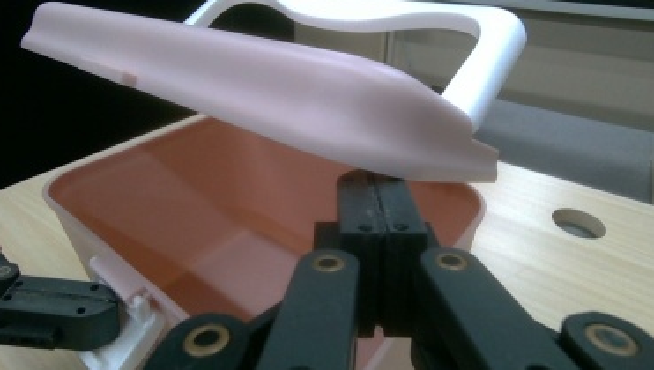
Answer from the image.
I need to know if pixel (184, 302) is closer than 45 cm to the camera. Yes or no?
Yes.
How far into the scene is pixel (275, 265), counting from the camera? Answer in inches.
13 in.
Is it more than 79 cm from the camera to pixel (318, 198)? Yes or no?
No.
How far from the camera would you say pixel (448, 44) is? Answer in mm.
1503 mm.
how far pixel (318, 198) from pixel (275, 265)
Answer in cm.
7 cm.
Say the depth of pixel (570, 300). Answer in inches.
12 in.
